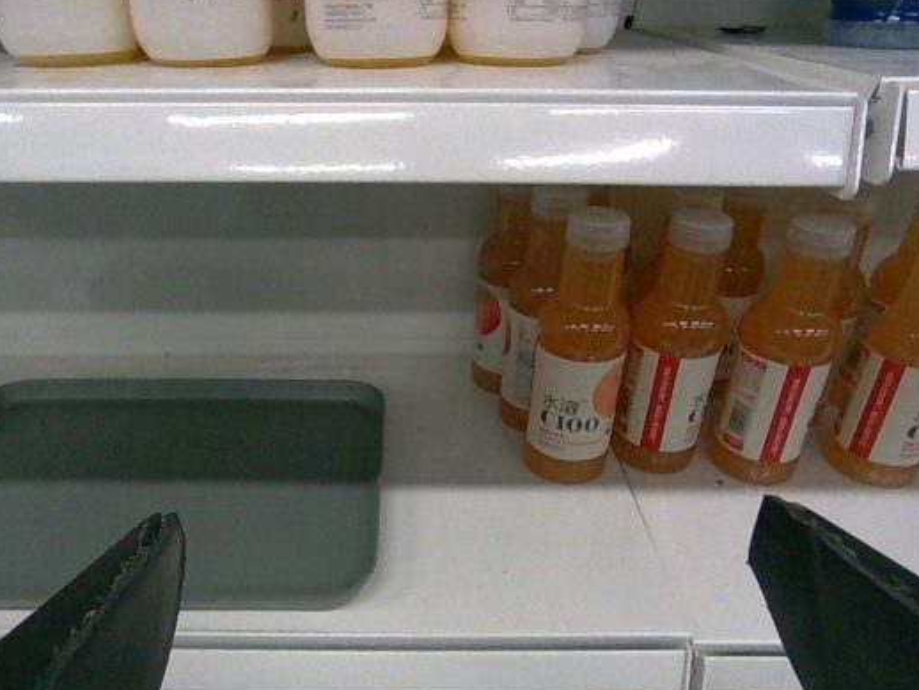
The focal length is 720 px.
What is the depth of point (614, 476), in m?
0.53
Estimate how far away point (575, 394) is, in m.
0.49
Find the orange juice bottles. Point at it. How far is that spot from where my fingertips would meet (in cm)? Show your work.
Where the fingertips would meet: pixel (466, 535), depth: about 10.1 cm
Orange juice bottles: pixel (673, 348), depth: about 49.4 cm
Forward = object depth - fingertip depth = 49.4 - 10.1 = 39.3 cm
Right of the fingertips: about 17.8 cm
Down from the fingertips: about -4.0 cm
Straight-line distance = sqrt(forward^2 + right^2 + down^2) = sqrt(39.3^2 + 17.8^2 + (-4.0)^2) = 43.3 cm
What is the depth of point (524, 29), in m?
0.31
